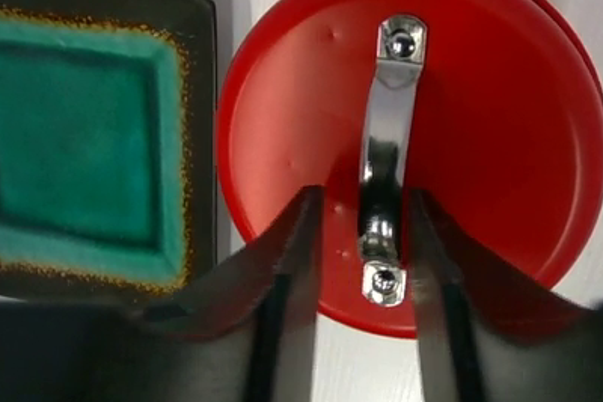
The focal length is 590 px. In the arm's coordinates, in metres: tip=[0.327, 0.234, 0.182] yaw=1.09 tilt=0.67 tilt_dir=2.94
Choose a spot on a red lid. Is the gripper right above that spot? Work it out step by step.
Red lid: pixel (508, 139)
Where the gripper would land: (365, 200)
Error right in the image: about 0.034 m
Error up in the image: about 0.017 m
Image right, in the arm's axes = (cos(yaw), sin(yaw)) = (cos(1.09), sin(1.09)) = (0.462, 0.887)
Image up, in the arm's axes = (-sin(yaw), cos(yaw)) = (-0.887, 0.462)
Move = error right * image right + error up * image up = 0.034 * (0.462, 0.887) + 0.017 * (-0.887, 0.462) = (0.001, 0.038) m
Goal = tip + move = (0.327, 0.234) + (0.001, 0.038) = (0.328, 0.272) m
Length of the move = sqrt(0.001^2 + 0.038^2) = 0.038 m
Lined up (within 0.02 m)? 0.038 >= 0.02, so no
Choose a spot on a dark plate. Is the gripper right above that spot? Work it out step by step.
Dark plate: pixel (56, 103)
Where the gripper would land: (365, 200)
Error right in the image: about -0.224 m
Error up in the image: about -0.014 m (as if seen from straight overhead; perspective puts the point's pixel above the landing spot)
Image right, in the arm's axes = (cos(yaw), sin(yaw)) = (cos(1.09), sin(1.09)) = (0.462, 0.887)
Image up, in the arm's axes = (-sin(yaw), cos(yaw)) = (-0.887, 0.462)
Move = error right * image right + error up * image up = -0.224 * (0.462, 0.887) + (-0.014) * (-0.887, 0.462) = (-0.091, -0.205) m
Goal = tip + move = (0.327, 0.234) + (-0.091, -0.205) = (0.236, 0.029) m
Length of the move = sqrt((-0.091)^2 + (-0.205)^2) = 0.224 m
Lined up (within 0.02 m)? 0.224 >= 0.02, so no
